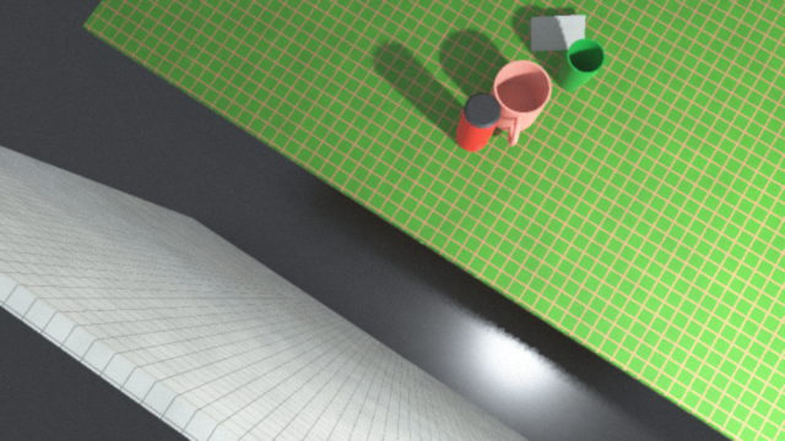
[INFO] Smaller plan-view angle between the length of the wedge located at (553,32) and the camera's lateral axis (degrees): 2
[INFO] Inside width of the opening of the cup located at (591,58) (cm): 5.2
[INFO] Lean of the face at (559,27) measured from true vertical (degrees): 64
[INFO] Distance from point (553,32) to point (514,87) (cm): 11.4
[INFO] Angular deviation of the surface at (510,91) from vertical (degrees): 89
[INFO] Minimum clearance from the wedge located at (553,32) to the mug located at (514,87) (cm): 6.1
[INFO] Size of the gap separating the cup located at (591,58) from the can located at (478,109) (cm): 13.6
